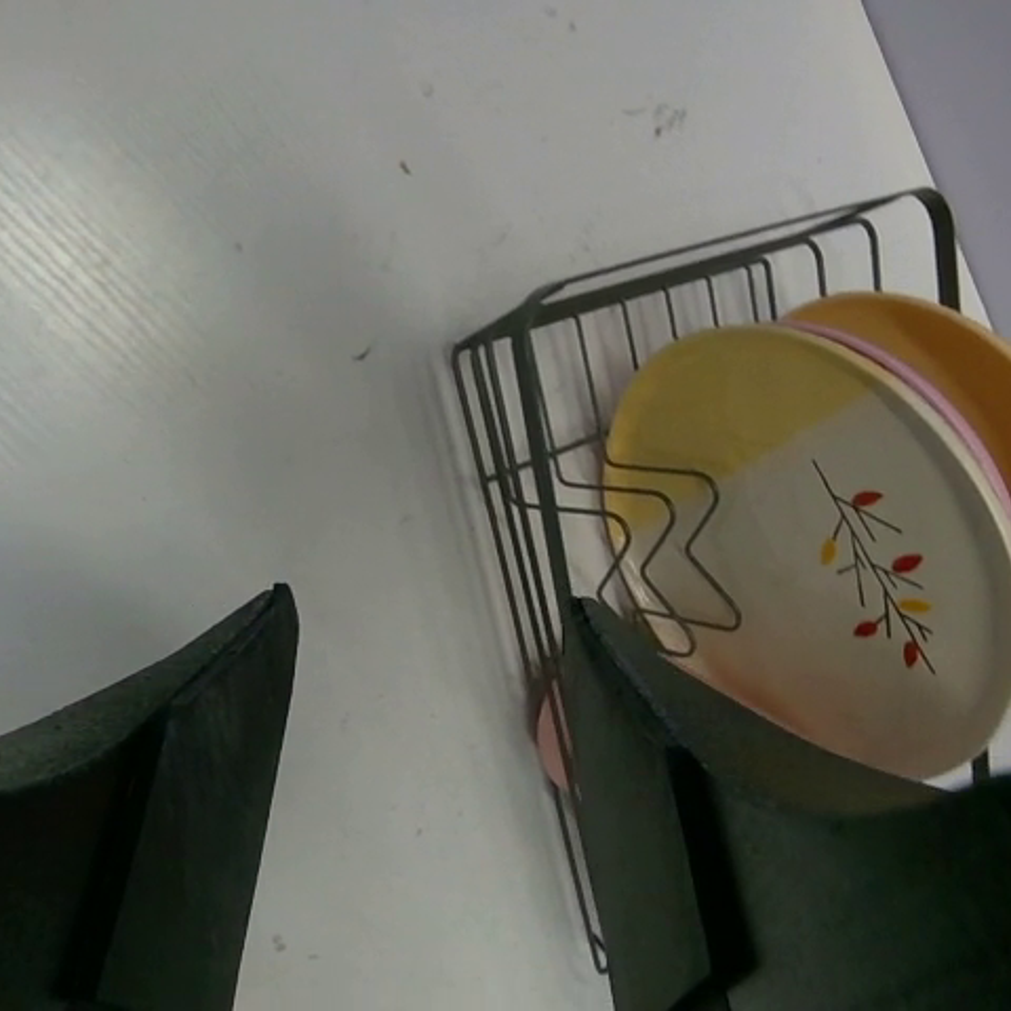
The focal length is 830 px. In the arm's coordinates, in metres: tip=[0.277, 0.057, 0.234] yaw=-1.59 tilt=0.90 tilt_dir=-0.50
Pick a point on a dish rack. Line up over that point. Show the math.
Dish rack: pixel (517, 485)
Spot straight below the gripper: (179, 498)
Error right in the picture ≈ 0.160 m
Error up in the picture ≈ 0.001 m
Picture right, in the arm's axes = (cos(yaw), sin(yaw)) = (cos(-1.59), sin(-1.59)) = (-0.019, -1.000)
Picture up, in the arm's axes = (-sin(yaw), cos(yaw)) = (1.000, -0.019)
Move = error right · picture right + error up · picture up = 0.160 · (-0.019, -1.000) + 0.001 · (1.000, -0.019) = (-0.002, -0.160) m
Target = tip + move = (0.277, 0.057) + (-0.002, -0.160) = (0.275, -0.103) m
Length of the move = √((-0.002)² + (-0.160)²) = 0.160 m
Lined up already (within 0.02 m)? 0.160 ≥ 0.02, so no
